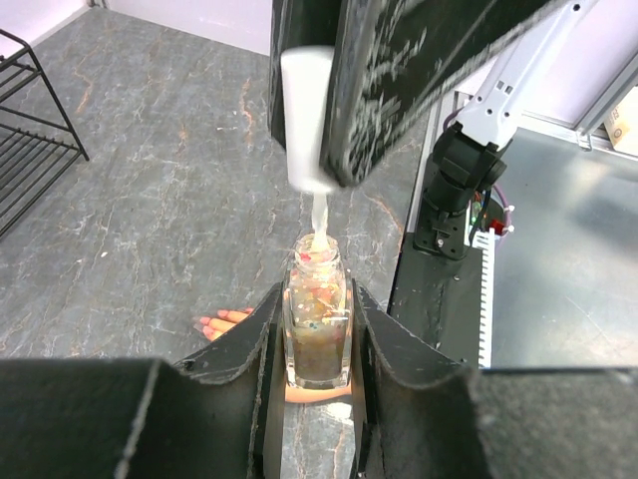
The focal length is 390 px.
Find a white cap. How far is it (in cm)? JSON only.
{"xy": [307, 120], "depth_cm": 8.6}
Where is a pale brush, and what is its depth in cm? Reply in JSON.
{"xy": [320, 215], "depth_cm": 10.0}
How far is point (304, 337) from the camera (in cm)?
10.9
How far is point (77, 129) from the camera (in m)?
0.585
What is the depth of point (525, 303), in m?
0.515
